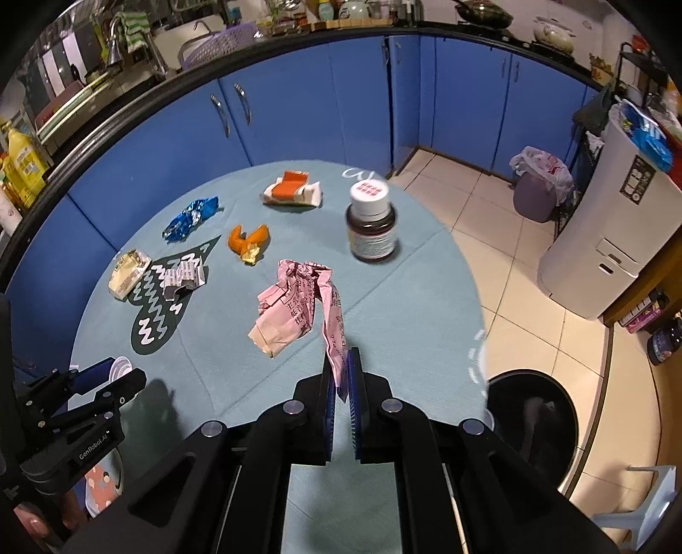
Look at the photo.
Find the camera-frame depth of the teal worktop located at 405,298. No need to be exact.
That's 22 centimeters.
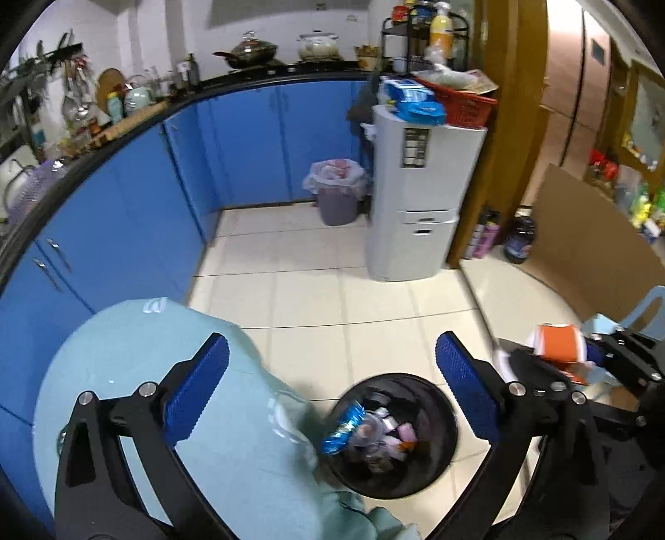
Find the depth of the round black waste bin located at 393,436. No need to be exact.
That's 50 centimeters.
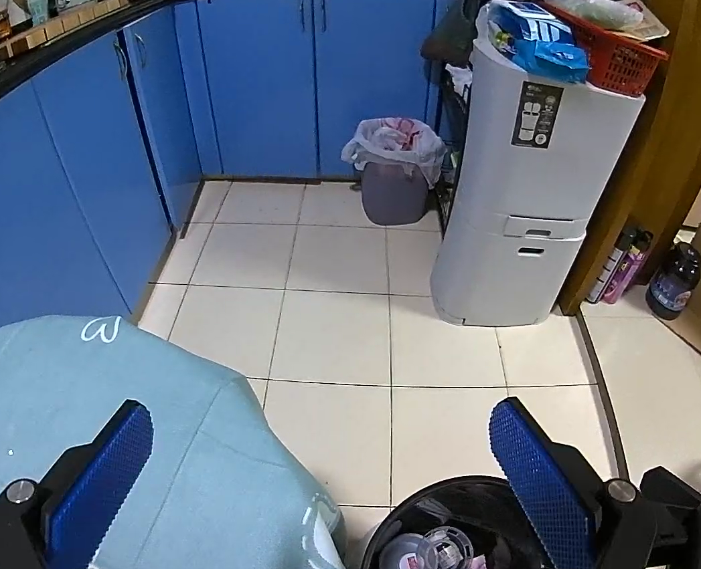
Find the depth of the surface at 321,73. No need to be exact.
That's 122 centimeters.
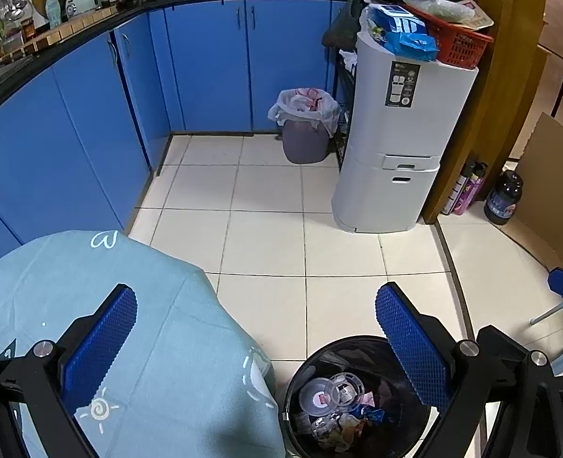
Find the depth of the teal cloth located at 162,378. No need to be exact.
That's 24 centimeters.
